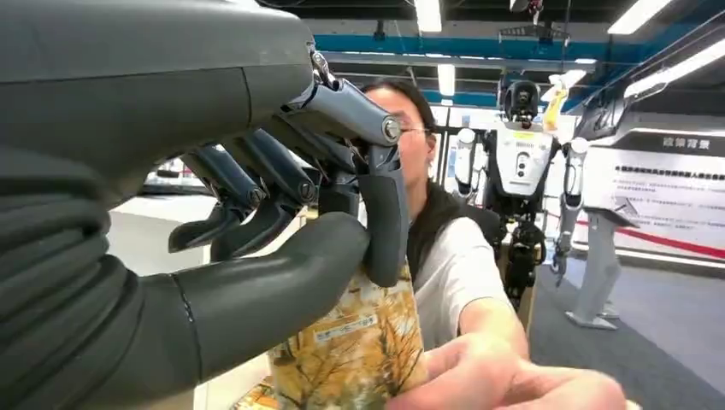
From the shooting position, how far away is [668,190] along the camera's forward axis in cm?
443.0

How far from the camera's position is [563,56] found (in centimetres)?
313.4

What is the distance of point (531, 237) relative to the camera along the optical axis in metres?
1.83

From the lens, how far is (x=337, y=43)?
3.60 m

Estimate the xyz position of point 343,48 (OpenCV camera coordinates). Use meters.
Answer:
(-0.238, -1.557, 3.589)

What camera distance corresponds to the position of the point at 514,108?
1845mm

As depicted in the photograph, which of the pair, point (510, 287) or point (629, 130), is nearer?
point (510, 287)

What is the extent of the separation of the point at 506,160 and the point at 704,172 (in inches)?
166.53

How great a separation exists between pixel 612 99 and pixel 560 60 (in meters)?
0.81

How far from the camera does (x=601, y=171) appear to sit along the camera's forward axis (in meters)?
4.68

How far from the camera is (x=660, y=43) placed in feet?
9.38

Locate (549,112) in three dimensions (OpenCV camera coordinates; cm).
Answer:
(85.8, -44.5, 171.9)

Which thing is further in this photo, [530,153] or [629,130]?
[629,130]

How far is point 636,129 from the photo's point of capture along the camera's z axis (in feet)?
14.83

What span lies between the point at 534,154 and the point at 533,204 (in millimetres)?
262

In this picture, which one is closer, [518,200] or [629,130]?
[518,200]

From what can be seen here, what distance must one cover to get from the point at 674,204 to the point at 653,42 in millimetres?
2444

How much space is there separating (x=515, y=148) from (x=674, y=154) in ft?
13.38

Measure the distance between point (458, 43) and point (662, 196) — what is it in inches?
129.83

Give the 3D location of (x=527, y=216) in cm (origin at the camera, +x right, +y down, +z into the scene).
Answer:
(80.1, 5.0, 183.6)

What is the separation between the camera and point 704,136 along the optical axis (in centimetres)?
429.5
